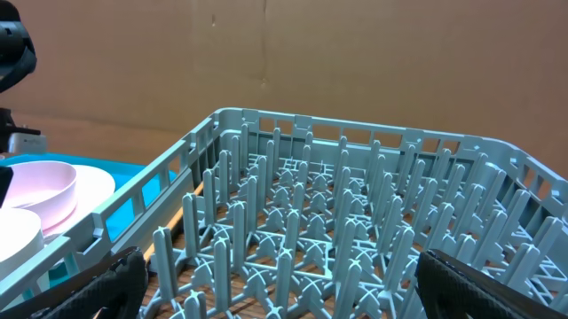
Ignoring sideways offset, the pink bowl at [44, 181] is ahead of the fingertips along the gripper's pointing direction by 10.2 inches.
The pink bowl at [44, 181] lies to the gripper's left.
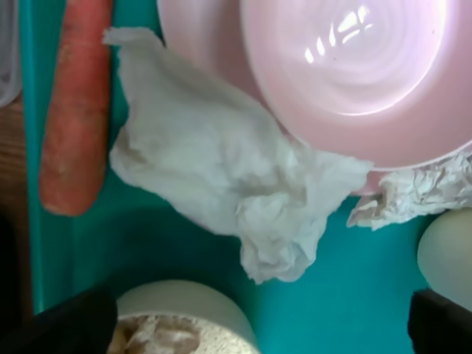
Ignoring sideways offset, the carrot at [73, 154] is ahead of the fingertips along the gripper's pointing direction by 2.7 inches.
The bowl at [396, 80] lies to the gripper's right.
